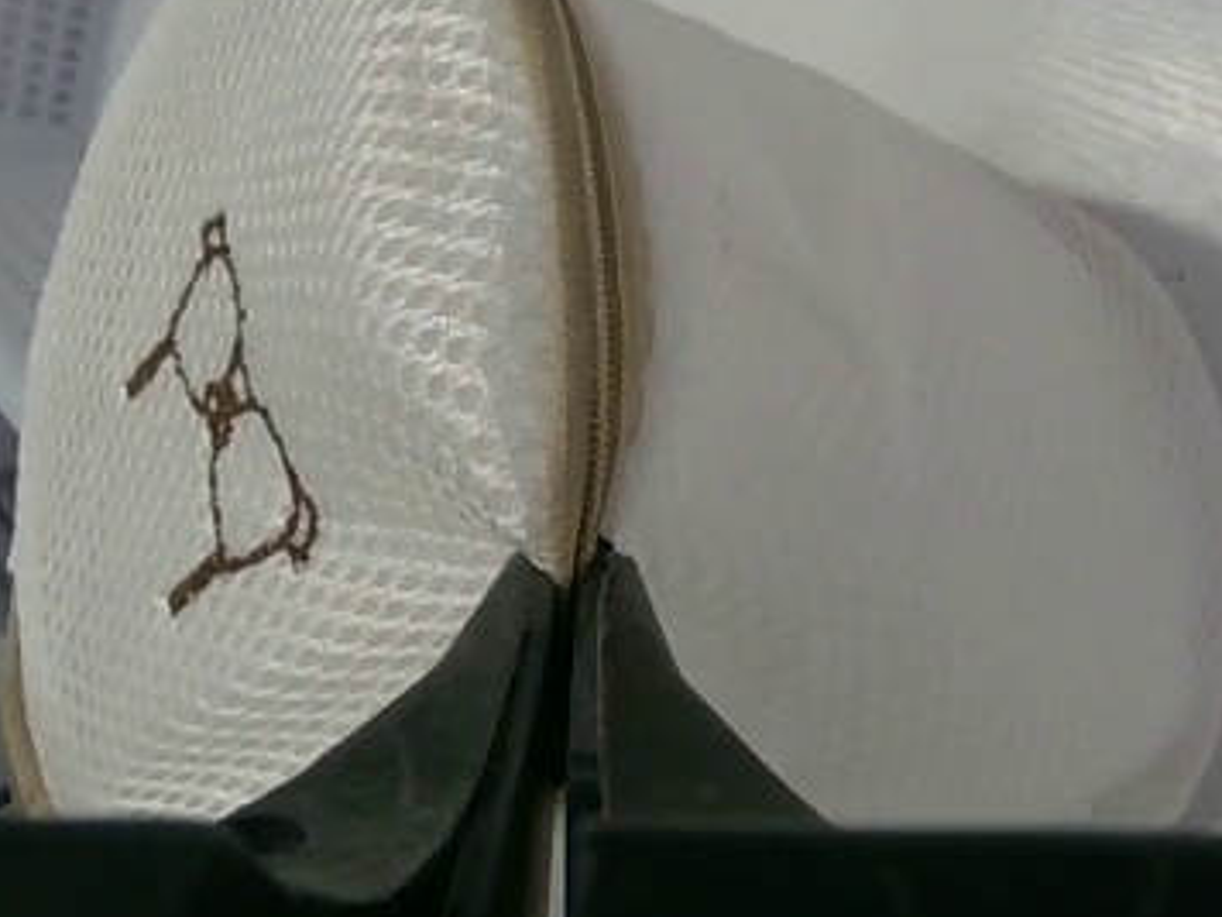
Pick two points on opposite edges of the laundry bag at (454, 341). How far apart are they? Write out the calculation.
Actual size ≈ 20.6 cm
Opposite edges: (36, 337), (1193, 349)
Size in pixels = √((1193 − 36)² + (349 − 337)²) = 1157 px
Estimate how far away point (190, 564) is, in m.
0.193
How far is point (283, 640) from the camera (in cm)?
17.6
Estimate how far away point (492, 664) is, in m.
0.105
